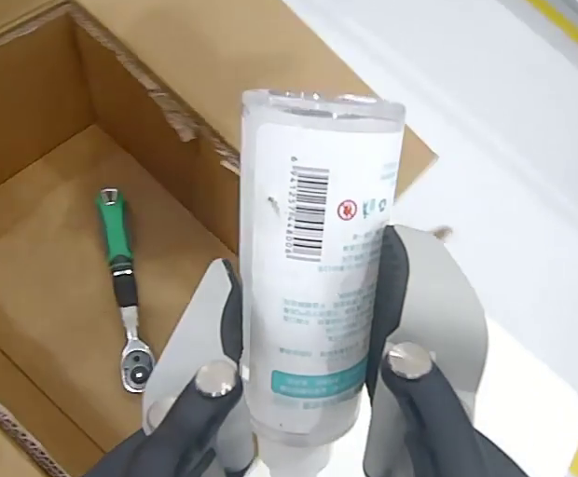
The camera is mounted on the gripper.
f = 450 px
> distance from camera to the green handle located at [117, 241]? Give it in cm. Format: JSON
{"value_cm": 44.3}
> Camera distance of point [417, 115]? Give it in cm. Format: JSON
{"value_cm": 144.6}
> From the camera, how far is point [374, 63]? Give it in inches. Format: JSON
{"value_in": 58.1}
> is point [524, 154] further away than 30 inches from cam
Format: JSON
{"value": true}
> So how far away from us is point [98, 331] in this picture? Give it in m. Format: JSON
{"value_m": 0.433}
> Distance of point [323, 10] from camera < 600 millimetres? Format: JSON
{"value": false}
